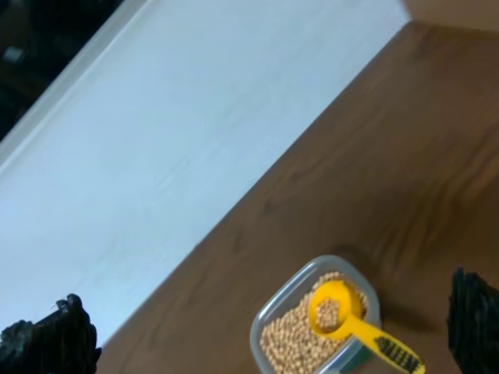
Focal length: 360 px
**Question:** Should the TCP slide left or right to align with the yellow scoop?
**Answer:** right

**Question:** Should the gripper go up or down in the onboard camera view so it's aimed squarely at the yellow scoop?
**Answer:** down

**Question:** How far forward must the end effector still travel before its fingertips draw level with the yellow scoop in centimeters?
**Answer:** 17.6

